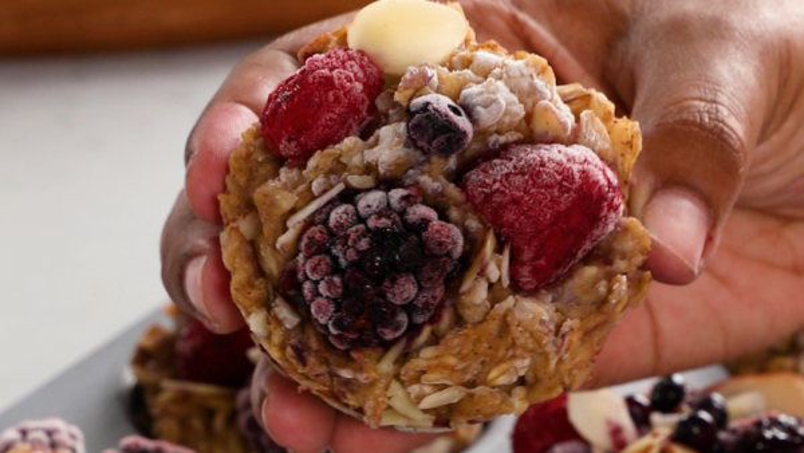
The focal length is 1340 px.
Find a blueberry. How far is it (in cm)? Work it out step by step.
Pixel: (438, 125)
Opposite edges: (409, 105), (468, 145)
Apparent span = sqrt((468 - 409)**2 + (145 - 105)**2) = 71 px
Physical span ~ 1.0 cm
Distance = focal length * physical span / apparent span = 1340 * 1.0 / 71 = 18.9 cm
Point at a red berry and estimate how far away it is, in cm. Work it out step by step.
Pixel: (546, 207)
Opposite edges: (466, 192), (619, 217)
Apparent span = sqrt((619 - 466)**2 + (217 - 192)**2) = 155 px
Physical span ~ 2.3 cm
Distance = focal length * physical span / apparent span = 1340 * 2.3 / 155 = 19.9 cm
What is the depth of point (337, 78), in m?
0.202
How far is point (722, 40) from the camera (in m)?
0.244
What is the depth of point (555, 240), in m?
0.199
